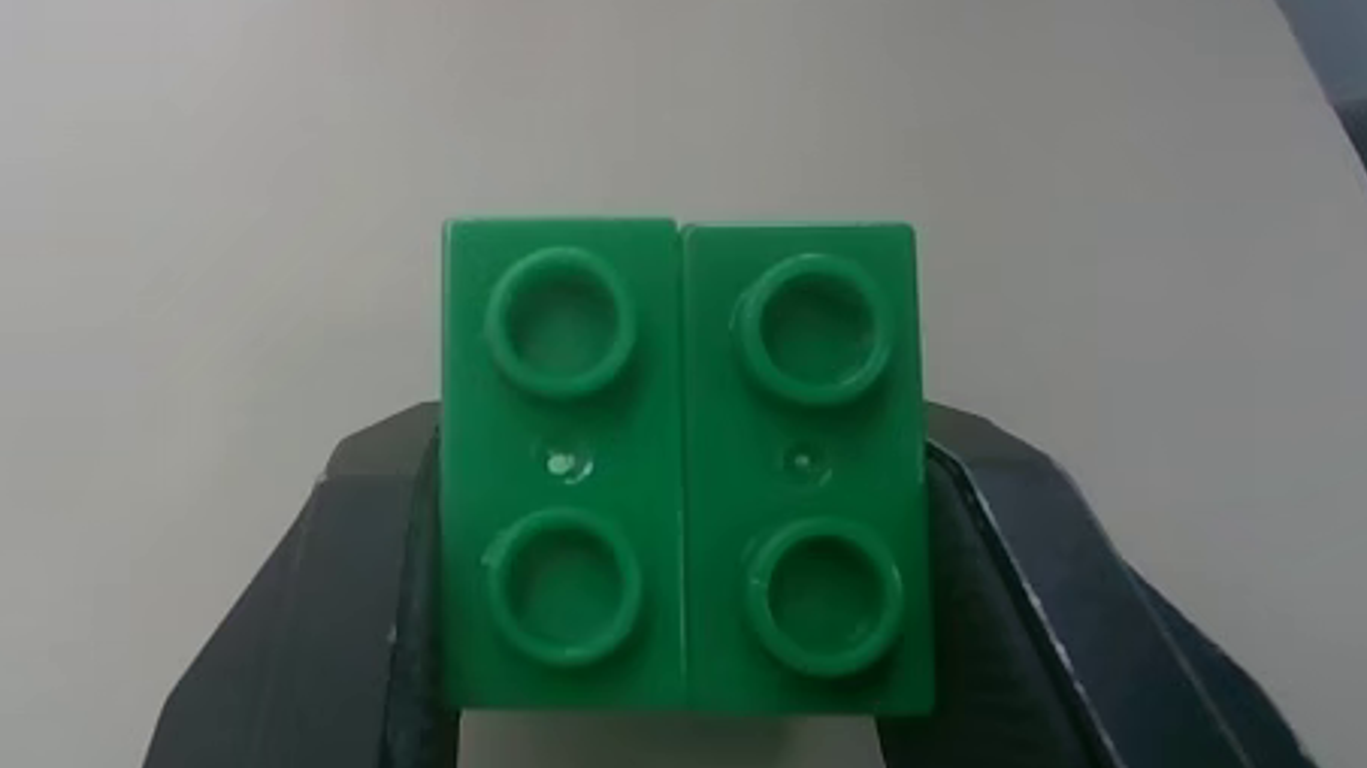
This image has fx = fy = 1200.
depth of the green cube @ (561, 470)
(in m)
around 0.08 m

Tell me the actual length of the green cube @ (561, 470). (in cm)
around 3 cm

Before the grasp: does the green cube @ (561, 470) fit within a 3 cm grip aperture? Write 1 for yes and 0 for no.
1

